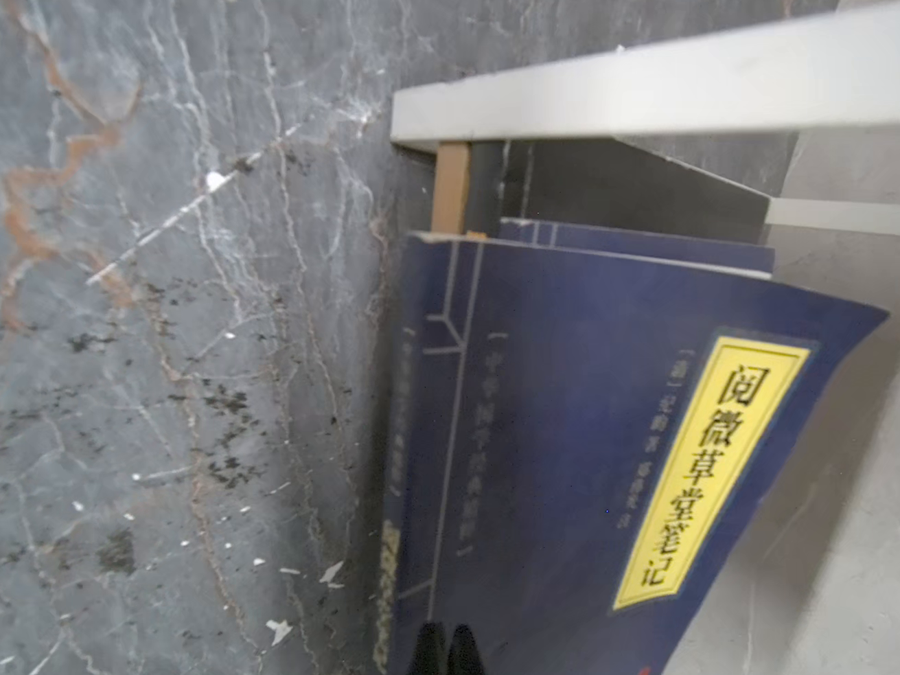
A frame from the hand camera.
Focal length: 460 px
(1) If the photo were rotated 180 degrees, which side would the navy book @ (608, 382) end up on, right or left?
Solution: left
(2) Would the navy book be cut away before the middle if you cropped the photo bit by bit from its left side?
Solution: no
